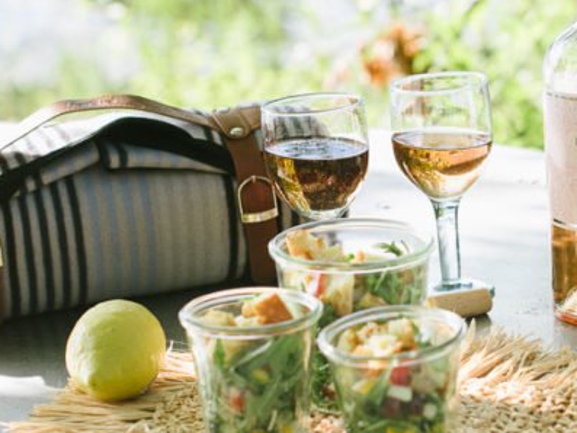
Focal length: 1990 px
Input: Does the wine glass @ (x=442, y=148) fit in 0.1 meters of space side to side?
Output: yes
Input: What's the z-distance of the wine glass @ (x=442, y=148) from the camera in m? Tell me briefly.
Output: It's about 1.44 meters away.
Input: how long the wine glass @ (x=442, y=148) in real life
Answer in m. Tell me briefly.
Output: I'd guess 0.16 meters.
